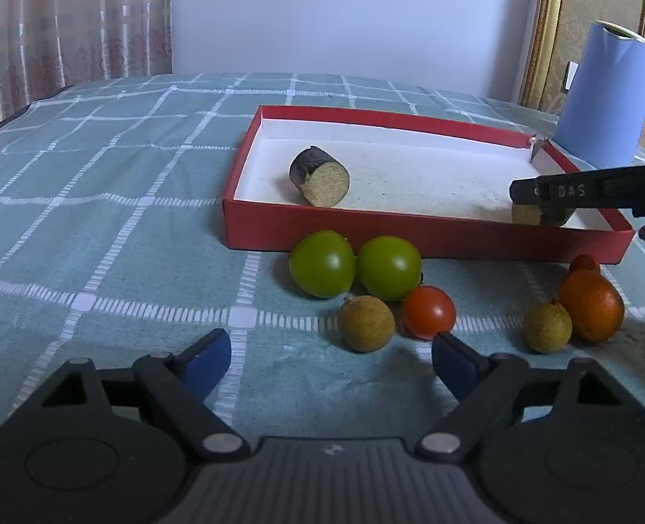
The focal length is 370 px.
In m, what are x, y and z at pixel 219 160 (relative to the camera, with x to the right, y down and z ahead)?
(-0.090, -0.088, 0.309)

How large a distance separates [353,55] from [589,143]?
0.816 metres

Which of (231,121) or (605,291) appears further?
(231,121)

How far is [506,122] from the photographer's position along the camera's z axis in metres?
0.525

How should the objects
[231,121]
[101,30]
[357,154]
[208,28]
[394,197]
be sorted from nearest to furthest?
[394,197] → [357,154] → [231,121] → [101,30] → [208,28]

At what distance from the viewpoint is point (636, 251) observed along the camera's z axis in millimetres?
261

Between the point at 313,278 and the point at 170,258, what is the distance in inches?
3.45

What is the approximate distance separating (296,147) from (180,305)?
21.2 cm

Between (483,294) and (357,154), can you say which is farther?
(357,154)

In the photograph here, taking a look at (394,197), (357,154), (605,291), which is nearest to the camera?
(605,291)

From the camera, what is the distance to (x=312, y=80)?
0.585m

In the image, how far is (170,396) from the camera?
0.252 ft

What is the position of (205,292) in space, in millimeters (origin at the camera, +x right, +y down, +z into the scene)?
(-61, 16, 187)

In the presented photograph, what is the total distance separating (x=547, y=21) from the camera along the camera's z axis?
72.1cm

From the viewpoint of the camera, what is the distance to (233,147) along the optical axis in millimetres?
335

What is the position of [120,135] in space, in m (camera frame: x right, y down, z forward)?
(-0.223, -0.137, 0.349)

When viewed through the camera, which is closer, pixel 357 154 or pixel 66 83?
pixel 357 154

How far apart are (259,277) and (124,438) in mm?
144

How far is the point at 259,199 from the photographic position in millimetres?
260

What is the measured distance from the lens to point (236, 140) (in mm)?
350

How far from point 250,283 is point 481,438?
0.497 feet

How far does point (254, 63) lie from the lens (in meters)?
1.106

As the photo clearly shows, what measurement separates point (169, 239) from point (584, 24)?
3.805 feet
